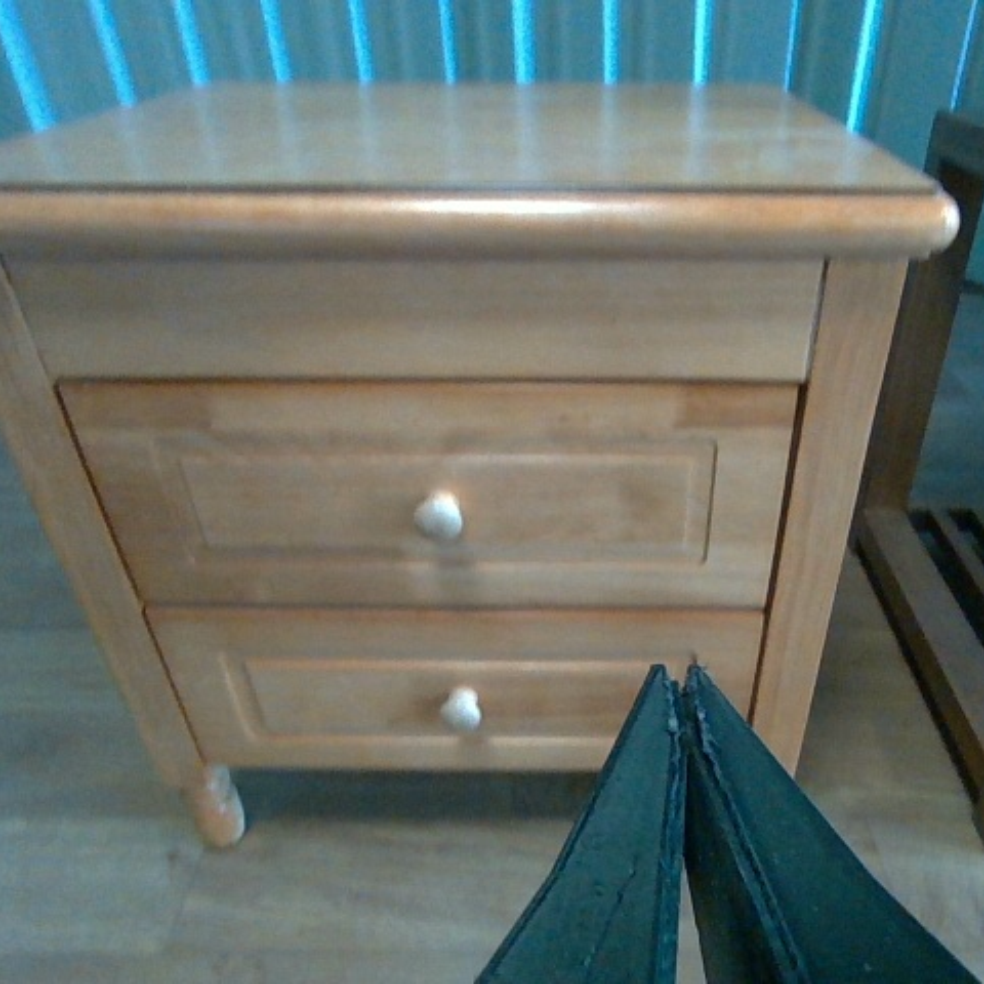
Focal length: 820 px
**Question:** Scanning this image right to left, as in Arabic, would you reach the drawer at (249, 493) before or after the centre?
**Answer:** After.

**Question:** Suppose the lens faces north horizontally: is the drawer at (249, 493) more to the west or east of the image centre?
**Answer:** West.

